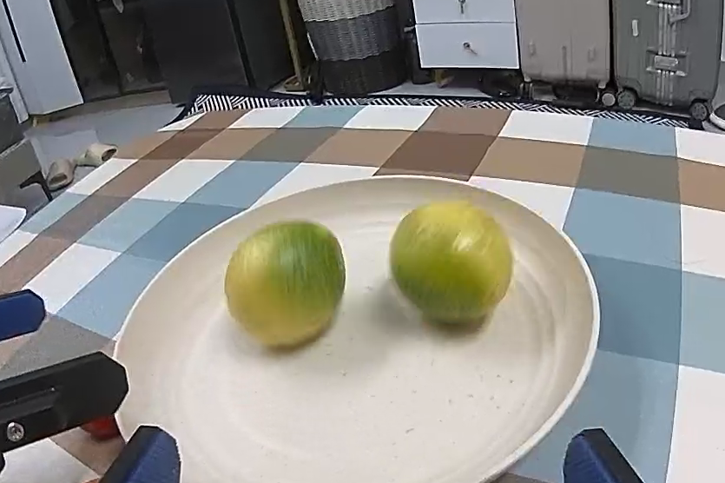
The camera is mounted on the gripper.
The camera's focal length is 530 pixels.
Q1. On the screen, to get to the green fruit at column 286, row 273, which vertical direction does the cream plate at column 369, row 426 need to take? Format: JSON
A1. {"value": "up"}

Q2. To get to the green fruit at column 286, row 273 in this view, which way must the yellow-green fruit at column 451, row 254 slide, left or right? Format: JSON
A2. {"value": "left"}

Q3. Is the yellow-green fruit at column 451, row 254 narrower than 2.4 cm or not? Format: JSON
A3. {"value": false}

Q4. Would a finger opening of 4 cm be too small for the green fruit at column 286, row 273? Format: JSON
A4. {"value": true}

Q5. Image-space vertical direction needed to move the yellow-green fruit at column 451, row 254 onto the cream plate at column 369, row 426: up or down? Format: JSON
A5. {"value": "down"}

